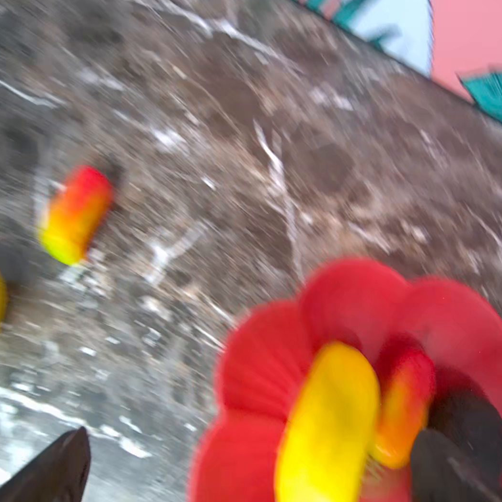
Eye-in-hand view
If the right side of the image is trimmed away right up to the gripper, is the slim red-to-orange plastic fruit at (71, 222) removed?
No.
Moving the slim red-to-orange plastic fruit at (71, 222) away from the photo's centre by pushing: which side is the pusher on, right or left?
Right.
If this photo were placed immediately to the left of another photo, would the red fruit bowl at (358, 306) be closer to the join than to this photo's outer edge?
Yes.
